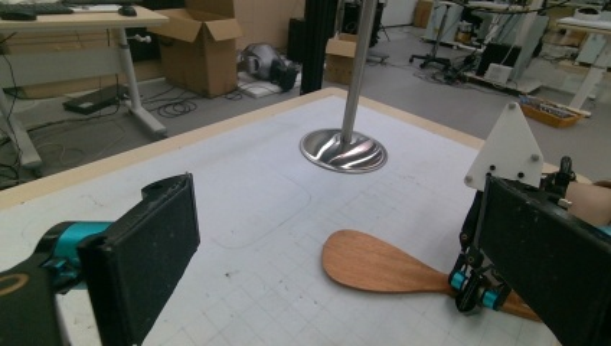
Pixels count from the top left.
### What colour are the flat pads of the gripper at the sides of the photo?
The gripper pads are black.

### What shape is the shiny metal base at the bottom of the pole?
The metal base is round.

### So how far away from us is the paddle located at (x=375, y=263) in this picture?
Around 32.5 centimetres

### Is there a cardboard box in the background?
Yes, there is an open cardboard box on the floor in the background.

